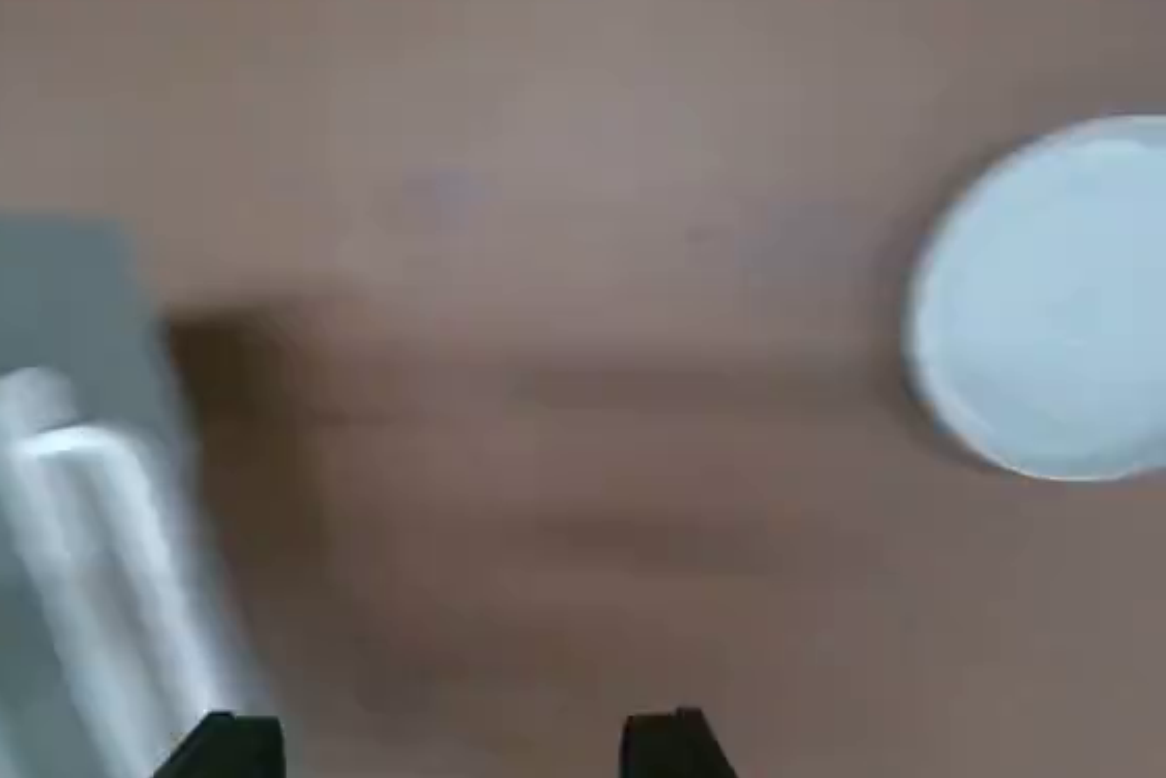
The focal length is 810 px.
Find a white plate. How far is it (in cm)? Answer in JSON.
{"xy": [1034, 332], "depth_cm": 43.6}
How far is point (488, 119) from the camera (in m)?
0.45
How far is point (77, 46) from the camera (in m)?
0.47
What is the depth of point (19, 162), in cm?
48.8
